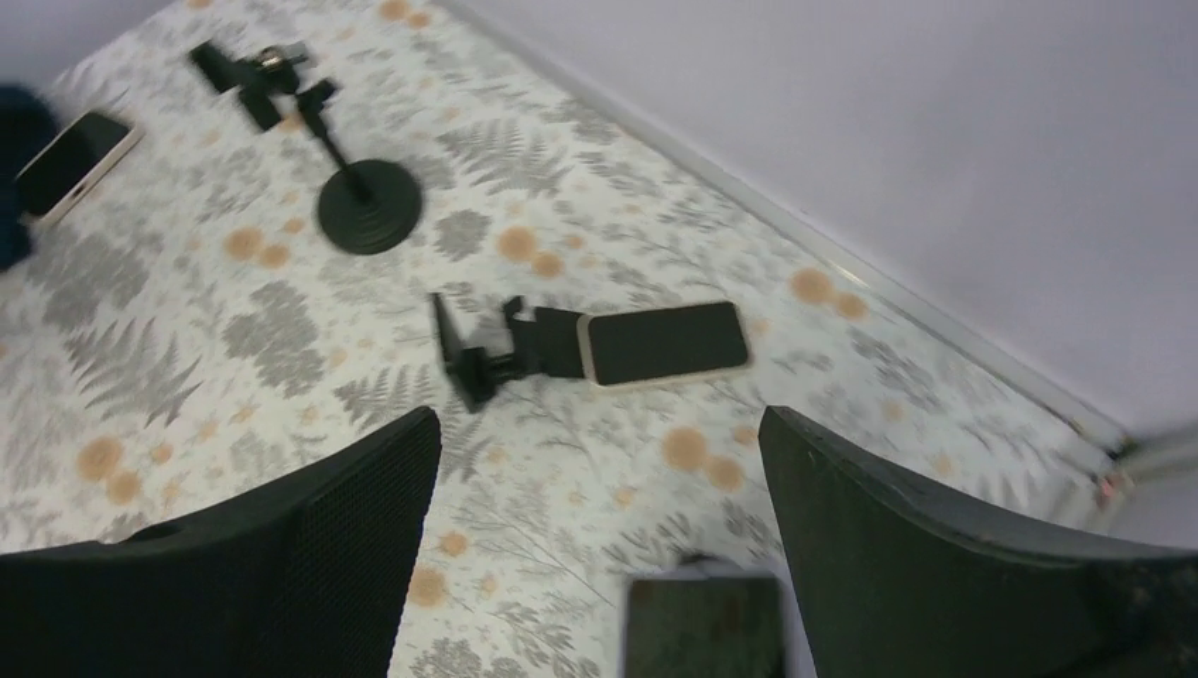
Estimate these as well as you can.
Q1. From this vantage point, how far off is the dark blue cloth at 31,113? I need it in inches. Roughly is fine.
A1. Roughly 26 inches

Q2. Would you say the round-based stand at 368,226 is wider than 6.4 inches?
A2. No

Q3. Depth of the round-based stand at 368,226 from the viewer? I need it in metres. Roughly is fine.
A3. Roughly 0.61 metres

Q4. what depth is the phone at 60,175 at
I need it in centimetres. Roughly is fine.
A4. Roughly 66 centimetres

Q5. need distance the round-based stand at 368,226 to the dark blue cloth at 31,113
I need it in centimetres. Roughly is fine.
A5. Roughly 41 centimetres

